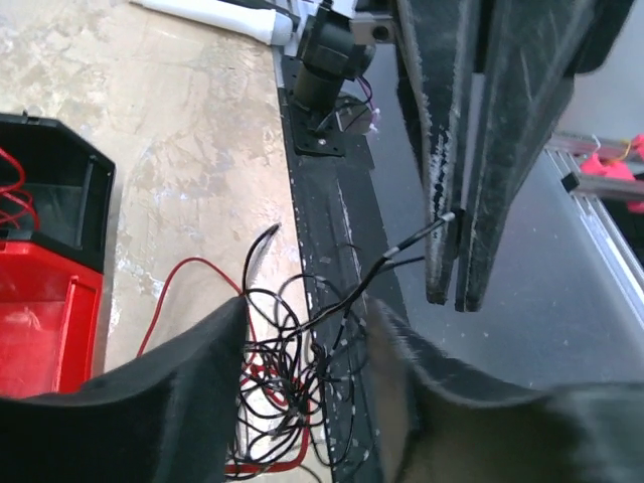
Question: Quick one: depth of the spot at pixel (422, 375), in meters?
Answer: ~0.076 m

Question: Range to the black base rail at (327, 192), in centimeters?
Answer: ~49.1 cm

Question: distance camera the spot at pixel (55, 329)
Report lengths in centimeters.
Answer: ~31.1 cm

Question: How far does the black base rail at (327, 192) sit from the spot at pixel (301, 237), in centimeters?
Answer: ~8.0 cm

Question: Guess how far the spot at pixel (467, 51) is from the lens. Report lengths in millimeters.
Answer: ~77 mm

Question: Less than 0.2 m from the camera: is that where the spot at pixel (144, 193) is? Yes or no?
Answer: no

